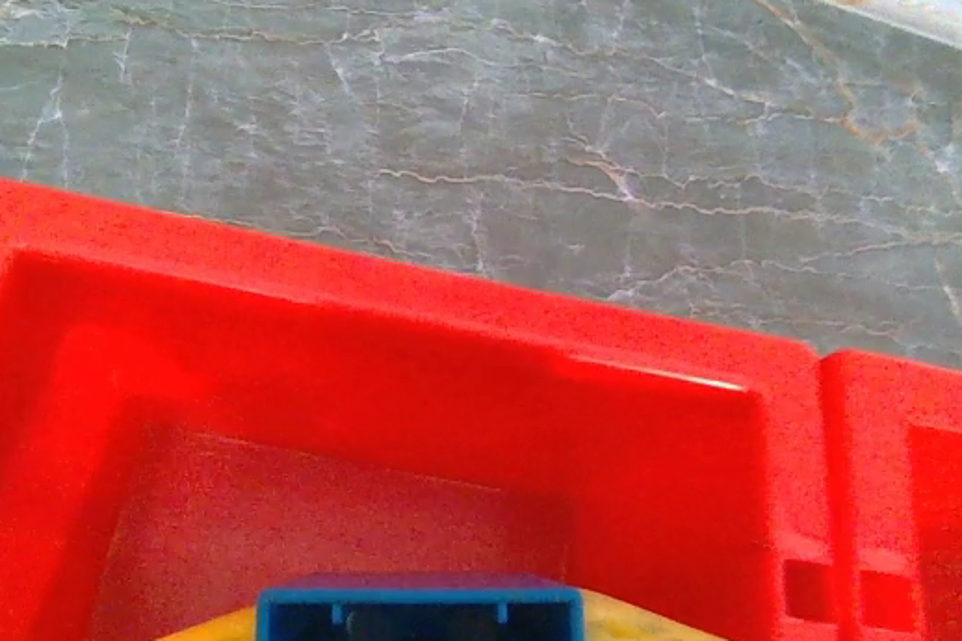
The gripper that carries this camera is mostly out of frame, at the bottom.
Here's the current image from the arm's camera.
Q1. Could you work out how far sideways the hand has to go to line up with the blue brick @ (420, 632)? Tell me briefly.
A1. 0.1 cm left, more or less.

Q2. In the wrist camera's image, what's the vertical gap between the blue brick and the gripper's pointing direction? Tell me briefly.
A2. Around 0.9 cm up, I think.

Q3. Tell me the distance from the camera to the blue brick. Tell me briefly.
A3. 8.3 cm.

